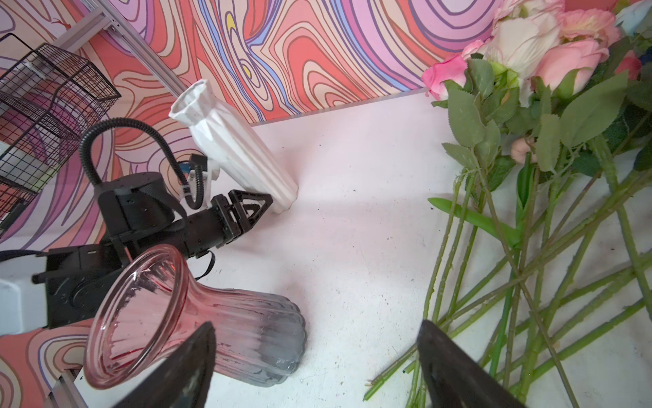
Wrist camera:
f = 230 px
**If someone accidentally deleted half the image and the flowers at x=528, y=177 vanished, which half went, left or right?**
Right.

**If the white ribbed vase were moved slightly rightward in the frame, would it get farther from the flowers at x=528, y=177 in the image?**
No.

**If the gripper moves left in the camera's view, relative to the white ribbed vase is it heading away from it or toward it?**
Toward it.

